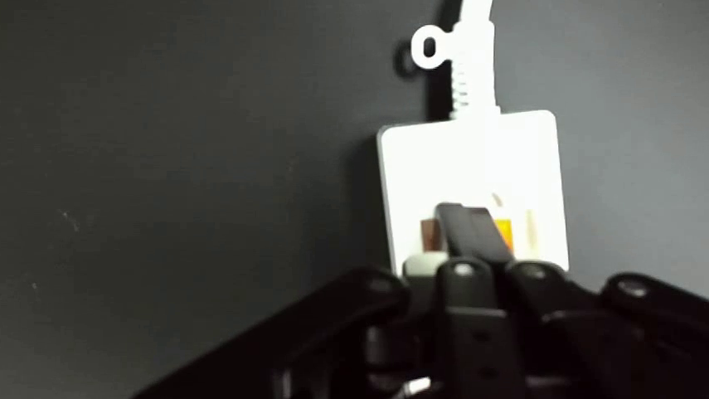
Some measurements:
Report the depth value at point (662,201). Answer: about 0.210 metres
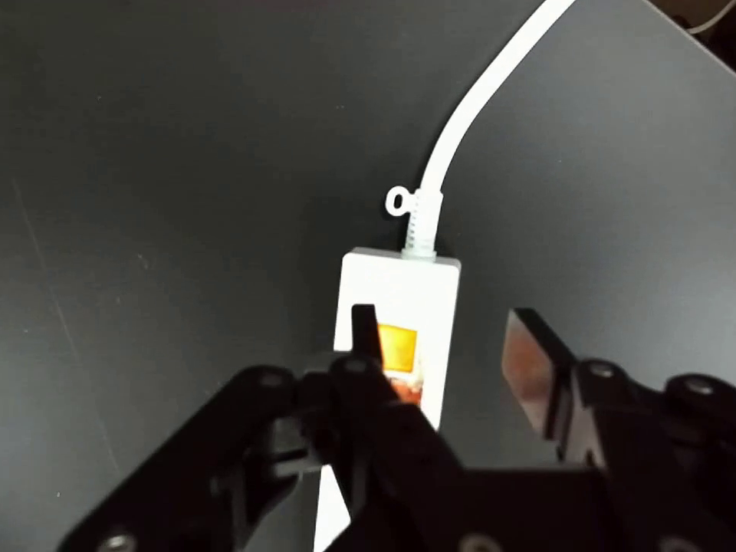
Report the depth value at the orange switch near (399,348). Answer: about 0.243 metres
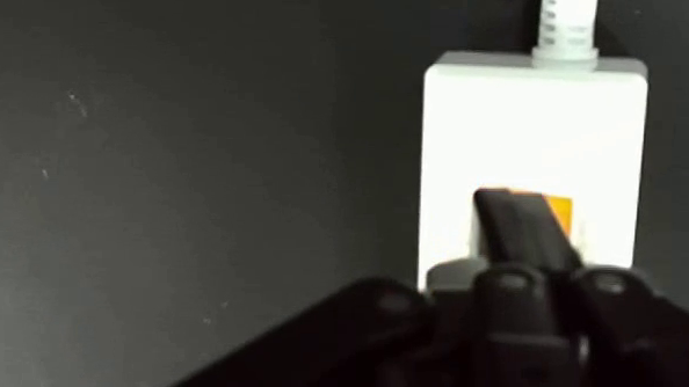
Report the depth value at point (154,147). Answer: about 0.262 metres
